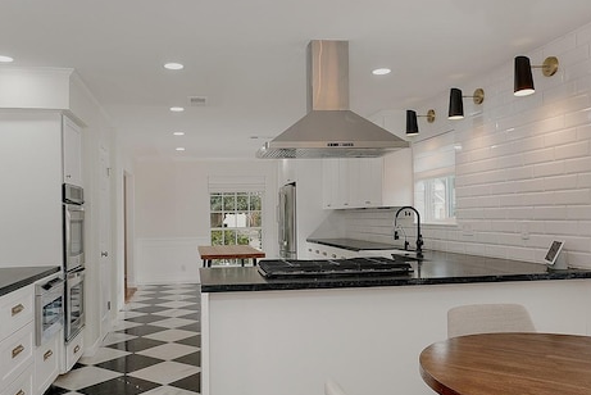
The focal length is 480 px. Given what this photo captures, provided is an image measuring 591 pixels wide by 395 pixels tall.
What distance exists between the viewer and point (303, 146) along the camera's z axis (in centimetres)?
291

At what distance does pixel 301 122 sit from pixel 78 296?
230cm

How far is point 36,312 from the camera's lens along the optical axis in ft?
9.10

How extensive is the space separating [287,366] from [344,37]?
1.94m

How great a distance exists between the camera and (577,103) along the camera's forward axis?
298cm

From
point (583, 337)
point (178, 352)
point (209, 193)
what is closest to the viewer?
point (583, 337)

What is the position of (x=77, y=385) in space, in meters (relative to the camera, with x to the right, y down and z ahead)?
(-1.55, 1.33, 3.26)

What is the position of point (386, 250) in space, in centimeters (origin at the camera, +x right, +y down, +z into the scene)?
(83, 50, 453)

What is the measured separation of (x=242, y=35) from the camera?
287 cm

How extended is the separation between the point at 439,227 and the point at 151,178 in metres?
5.65

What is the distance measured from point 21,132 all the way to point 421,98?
3388 millimetres

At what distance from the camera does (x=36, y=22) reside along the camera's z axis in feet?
8.42

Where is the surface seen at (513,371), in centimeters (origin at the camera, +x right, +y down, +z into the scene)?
(63, 50, 143)

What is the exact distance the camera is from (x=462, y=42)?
3140mm

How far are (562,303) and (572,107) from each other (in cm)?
115

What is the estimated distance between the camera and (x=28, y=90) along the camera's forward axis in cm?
335

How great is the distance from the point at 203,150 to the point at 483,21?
550 cm

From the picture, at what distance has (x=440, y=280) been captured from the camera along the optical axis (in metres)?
2.56

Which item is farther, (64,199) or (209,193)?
(209,193)

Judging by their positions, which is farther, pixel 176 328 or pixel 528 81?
pixel 176 328

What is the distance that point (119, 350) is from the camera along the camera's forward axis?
13.6ft

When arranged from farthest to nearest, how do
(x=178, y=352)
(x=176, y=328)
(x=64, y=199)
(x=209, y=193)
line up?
(x=209, y=193), (x=176, y=328), (x=178, y=352), (x=64, y=199)

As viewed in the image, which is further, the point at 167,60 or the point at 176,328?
the point at 176,328
